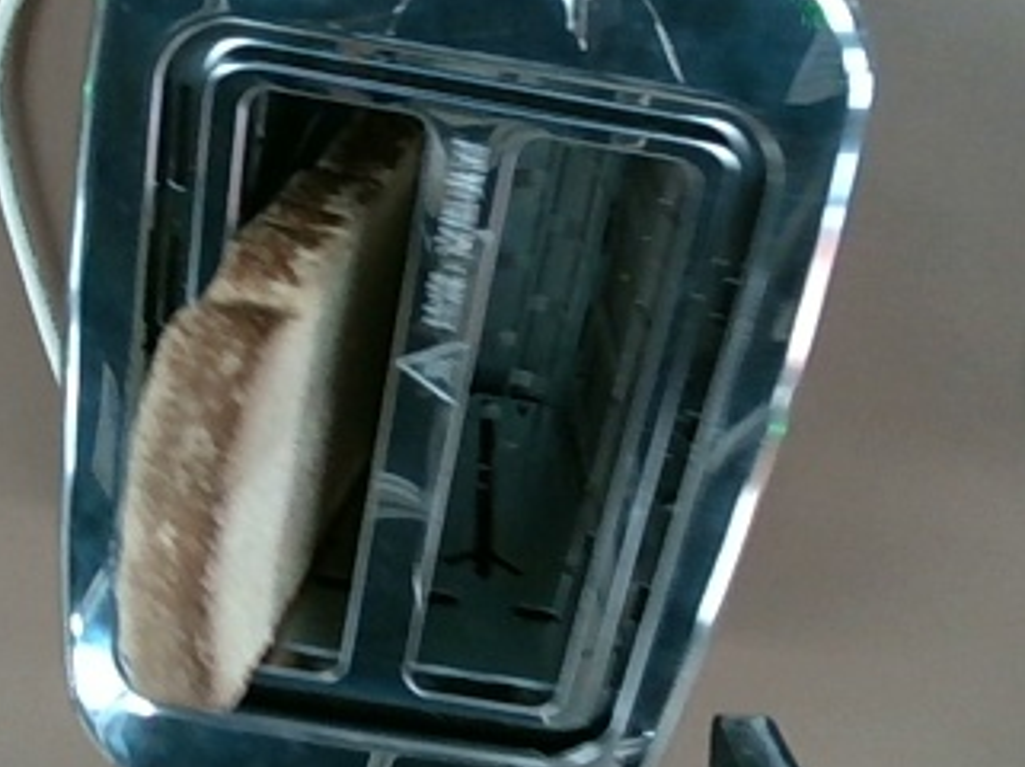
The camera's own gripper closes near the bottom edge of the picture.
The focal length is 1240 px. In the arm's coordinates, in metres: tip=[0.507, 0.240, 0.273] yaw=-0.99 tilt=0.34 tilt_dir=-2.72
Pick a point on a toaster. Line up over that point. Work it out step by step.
Toaster: pixel (608, 30)
Where the gripper would land: (409, 375)
Error right in the picture ≈ 0.038 m
Error up in the picture ≈ 0.073 m
Picture right, in the arm's axes = (cos(yaw), sin(yaw)) = (cos(-0.99), sin(-0.99)) = (0.549, -0.836)
Picture up, in the arm's axes = (-sin(yaw), cos(yaw)) = (0.836, 0.549)
Move = error right * picture right + error up * picture up = 0.038 * (0.549, -0.836) + 0.073 * (0.836, 0.549) = (0.082, 0.008) m
New position = tip + move = (0.507, 0.240) + (0.082, 0.008) = (0.589, 0.248) m
Distance to move = sqrt(0.082^2 + 0.008^2) = 0.082 m
Lined up before moving (within 0.02 m)? 0.082 >= 0.02, so no
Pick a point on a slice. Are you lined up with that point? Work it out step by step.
Slice: pixel (253, 429)
Where the gripper would land: (409, 375)
Error right in the picture ≈ -0.026 m
Error up in the picture ≈ 0.006 m (measured in the arm's xy plane; from this camera angle, the point appears below the landing spot)
Picture right, in the arm's axes = (cos(yaw), sin(yaw)) = (cos(-0.99), sin(-0.99)) = (0.549, -0.836)
Picture up, in the arm's axes = (-sin(yaw), cos(yaw)) = (0.836, 0.549)
Move = error right * picture right + error up * picture up = -0.026 * (0.549, -0.836) + 0.006 * (0.836, 0.549) = (-0.009, 0.025) m
New position = tip + move = (0.507, 0.240) + (-0.009, 0.025) = (0.498, 0.265) m
Distance to move = sqrt((-0.009)^2 + 0.025^2) = 0.027 m
Lined up (within 0.02 m)? 0.027 >= 0.02, so no
